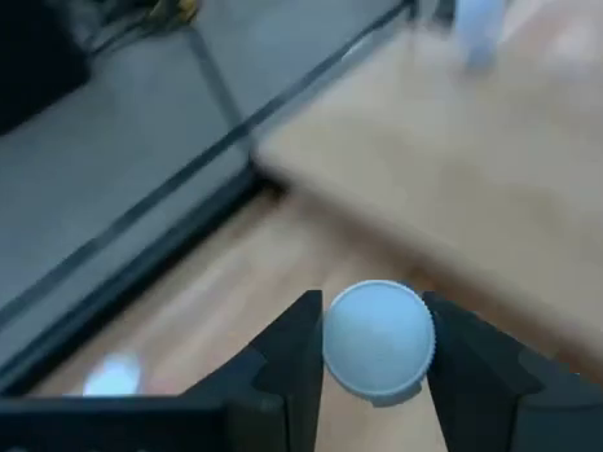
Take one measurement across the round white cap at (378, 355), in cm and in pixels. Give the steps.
Physical span ≈ 2.9 cm
Edge pixels: (378, 280), (378, 407)
Span in pixels = 407 - 280 = 127 px
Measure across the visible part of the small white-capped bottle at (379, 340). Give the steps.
Physical span ≈ 2.9 cm
Edge pixels: (379, 280), (379, 407)
Span in pixels = 407 - 280 = 127 px
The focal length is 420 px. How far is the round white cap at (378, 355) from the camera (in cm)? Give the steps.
Distance = focal length × physical span / span in pixels = 420 × 2.9 / 127 = 9.6 cm
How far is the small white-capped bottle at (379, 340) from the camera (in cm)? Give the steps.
Distance = focal length × physical span / span in pixels = 420 × 2.9 / 127 = 9.6 cm
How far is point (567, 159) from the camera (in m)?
0.25
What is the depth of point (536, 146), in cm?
26.1
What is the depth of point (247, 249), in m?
0.30
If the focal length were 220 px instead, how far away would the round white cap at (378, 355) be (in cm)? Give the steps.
Distance = focal length × physical span / span in pixels = 220 × 2.9 / 127 = 5.0 cm
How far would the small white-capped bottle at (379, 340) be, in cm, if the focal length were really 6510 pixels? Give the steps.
Distance = focal length × physical span / span in pixels = 6510 × 2.9 / 127 = 148.7 cm
